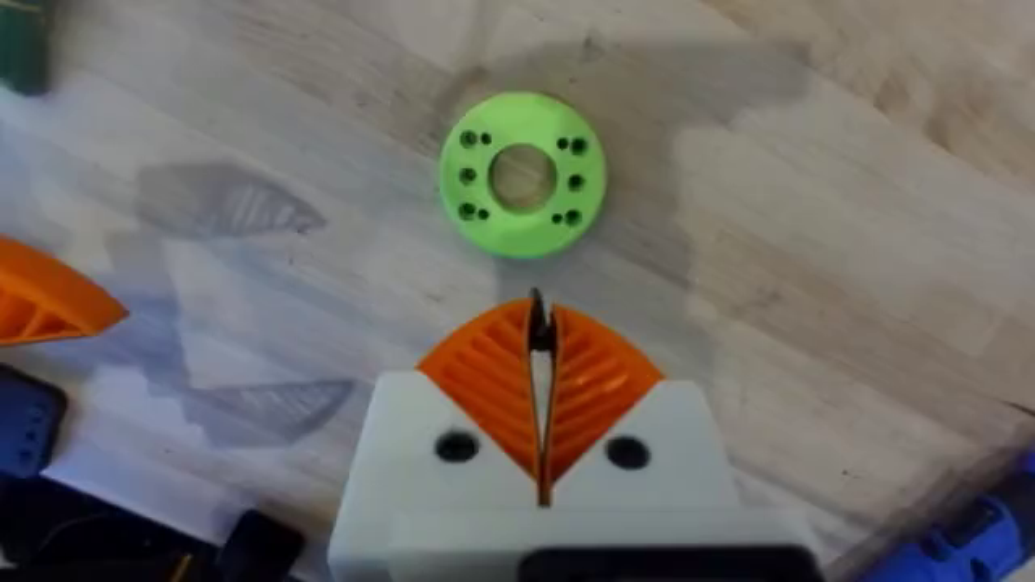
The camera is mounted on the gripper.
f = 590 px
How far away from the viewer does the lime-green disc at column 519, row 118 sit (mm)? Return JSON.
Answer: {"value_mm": 308}
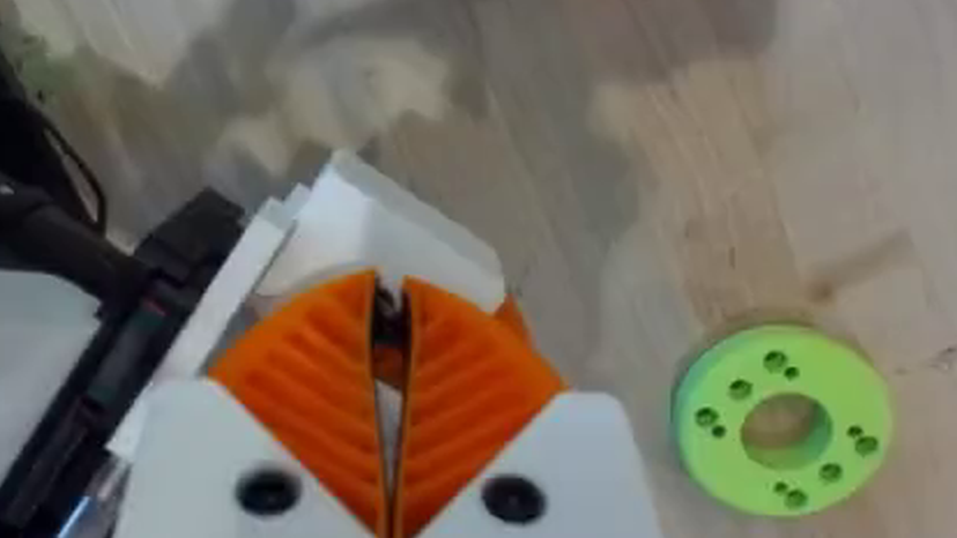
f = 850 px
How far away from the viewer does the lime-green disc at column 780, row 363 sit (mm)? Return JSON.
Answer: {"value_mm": 370}
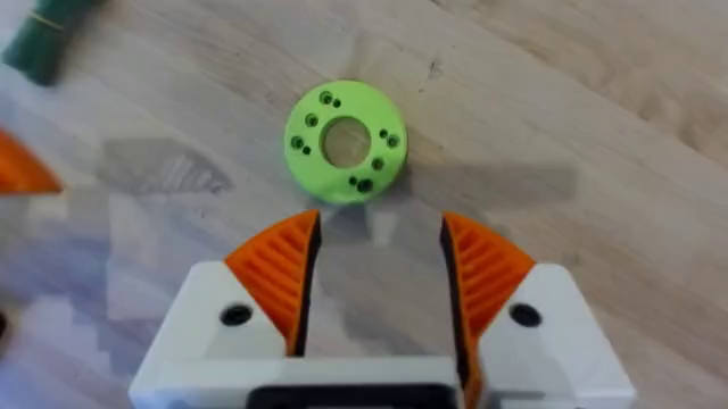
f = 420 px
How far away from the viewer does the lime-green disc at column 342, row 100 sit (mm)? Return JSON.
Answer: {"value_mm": 298}
